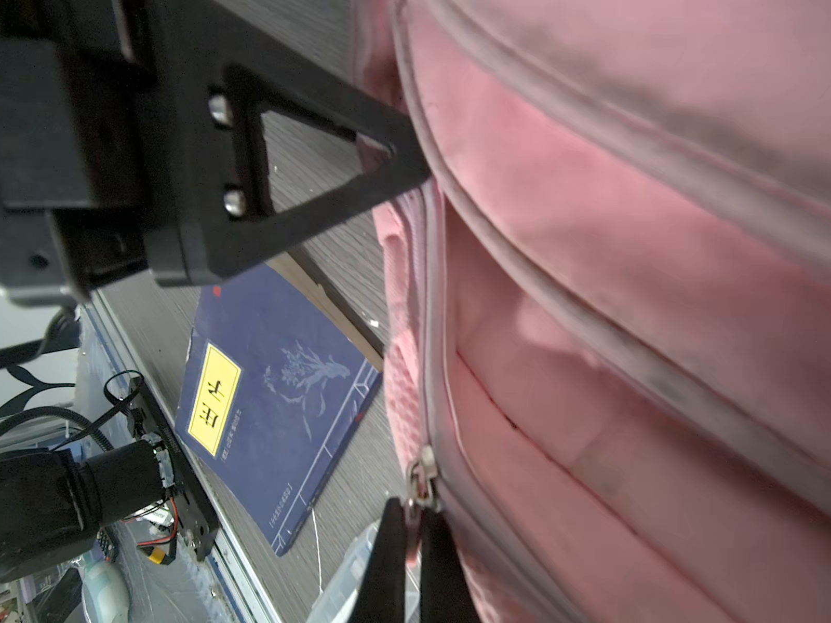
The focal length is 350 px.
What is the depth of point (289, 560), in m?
0.267
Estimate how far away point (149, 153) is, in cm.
8.6
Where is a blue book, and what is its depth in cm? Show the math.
Location: (280, 386)
Endpoints: (194, 321), (333, 468)
Apparent span = sqrt((333 - 194)**2 + (468 - 321)**2) = 202 px
True span ~ 13.2 cm
Distance = focal length * true span / apparent span = 350 * 13.2 / 202 = 22.9 cm
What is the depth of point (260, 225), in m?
0.099
